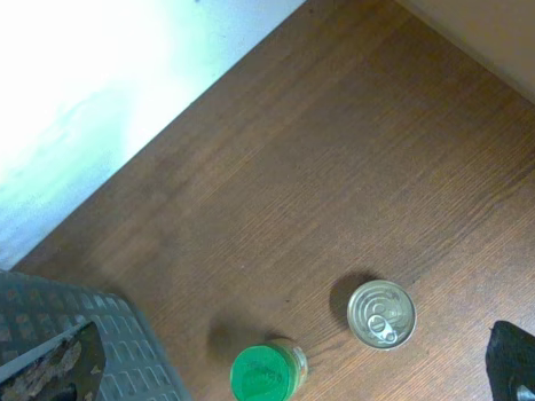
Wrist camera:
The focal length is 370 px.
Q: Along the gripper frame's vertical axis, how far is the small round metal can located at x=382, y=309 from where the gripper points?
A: 0.210 m down
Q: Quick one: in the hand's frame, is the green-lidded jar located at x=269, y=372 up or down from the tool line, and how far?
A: 0.243 m down
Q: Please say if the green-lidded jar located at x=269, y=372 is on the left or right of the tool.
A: Left
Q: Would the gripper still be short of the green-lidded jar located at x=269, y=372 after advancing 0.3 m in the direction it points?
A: No
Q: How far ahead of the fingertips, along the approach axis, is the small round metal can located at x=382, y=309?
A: 0.260 m
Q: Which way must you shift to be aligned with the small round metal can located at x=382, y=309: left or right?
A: Right
